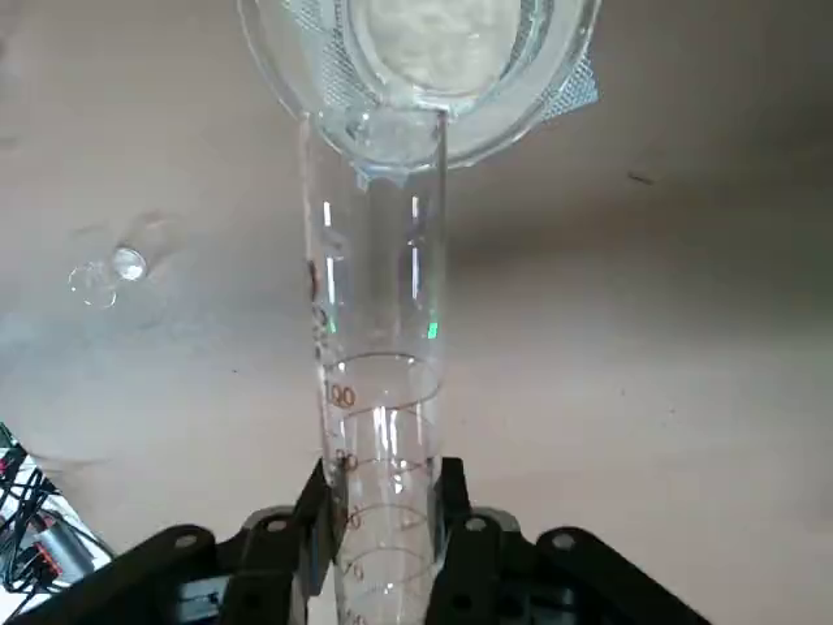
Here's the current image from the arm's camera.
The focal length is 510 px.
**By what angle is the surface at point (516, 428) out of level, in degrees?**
0

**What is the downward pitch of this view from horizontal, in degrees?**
62

